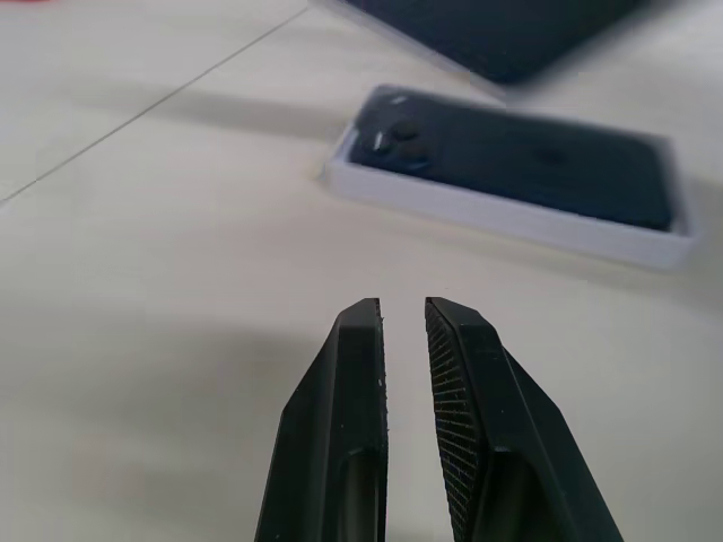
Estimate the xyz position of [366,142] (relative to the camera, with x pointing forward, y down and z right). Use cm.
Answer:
(21.8, -6.4, 0.2)

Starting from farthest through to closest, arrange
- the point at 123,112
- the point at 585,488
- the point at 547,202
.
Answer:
the point at 123,112 > the point at 547,202 > the point at 585,488

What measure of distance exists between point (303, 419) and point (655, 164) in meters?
0.229

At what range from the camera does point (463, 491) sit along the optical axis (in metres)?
0.066

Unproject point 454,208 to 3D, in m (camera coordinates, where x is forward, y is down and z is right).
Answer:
(0.205, -0.030, 0.043)

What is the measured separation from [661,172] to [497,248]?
9.2cm

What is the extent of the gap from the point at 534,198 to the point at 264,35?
0.836 feet

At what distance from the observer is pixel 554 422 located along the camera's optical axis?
63mm

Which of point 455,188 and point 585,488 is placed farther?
point 455,188

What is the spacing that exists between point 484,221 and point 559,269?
0.129 ft

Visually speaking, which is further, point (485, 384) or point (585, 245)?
point (585, 245)

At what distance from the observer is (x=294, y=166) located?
239mm

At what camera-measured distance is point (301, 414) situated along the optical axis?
0.065 meters

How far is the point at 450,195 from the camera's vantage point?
20.1 centimetres

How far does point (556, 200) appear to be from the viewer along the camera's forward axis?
0.641ft

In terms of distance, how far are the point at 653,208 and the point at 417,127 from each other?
0.378ft

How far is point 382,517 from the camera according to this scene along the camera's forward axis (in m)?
0.062

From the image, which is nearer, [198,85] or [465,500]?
[465,500]

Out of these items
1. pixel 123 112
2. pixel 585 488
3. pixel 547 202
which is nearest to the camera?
pixel 585 488

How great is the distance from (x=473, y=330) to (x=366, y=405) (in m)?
0.024

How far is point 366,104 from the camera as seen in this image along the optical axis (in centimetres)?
24.0

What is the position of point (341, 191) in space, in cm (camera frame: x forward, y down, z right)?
(22.0, -4.0, -1.0)

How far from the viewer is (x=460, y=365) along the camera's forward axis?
70 mm
